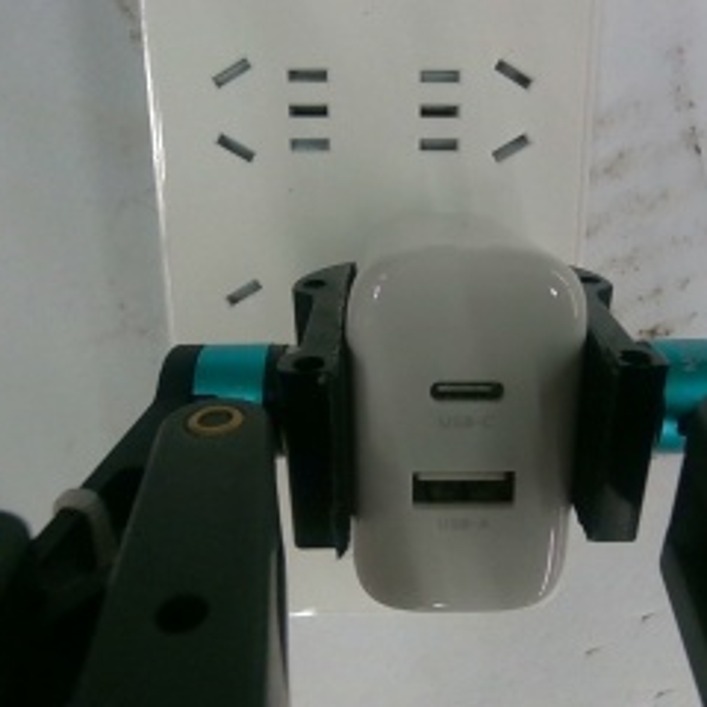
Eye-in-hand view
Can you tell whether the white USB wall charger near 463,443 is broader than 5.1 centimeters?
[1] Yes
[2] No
[2]
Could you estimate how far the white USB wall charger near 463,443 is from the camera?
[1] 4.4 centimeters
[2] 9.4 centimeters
[2]
